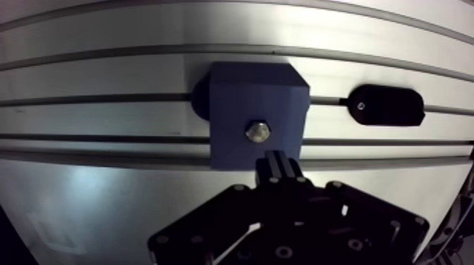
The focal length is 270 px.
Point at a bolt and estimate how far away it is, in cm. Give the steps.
Position in the image: (257, 132)
Edges: (245, 132), (269, 132)
Apparent size = 269 - 245 = 24 px
Physical size ≈ 1.9 cm
Depth = focal length · physical size / apparent size = 270 · 1.9 / 24 = 21.4 cm
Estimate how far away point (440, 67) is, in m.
0.24
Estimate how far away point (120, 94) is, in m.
0.27
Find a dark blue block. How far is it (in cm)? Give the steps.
Position in the image: (259, 91)
Edges: (209, 115), (305, 115)
Apparent size = 305 - 209 = 96 px
Physical size ≈ 7.3 cm
Depth = focal length · physical size / apparent size = 270 · 7.3 / 96 = 20.5 cm
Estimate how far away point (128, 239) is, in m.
0.36
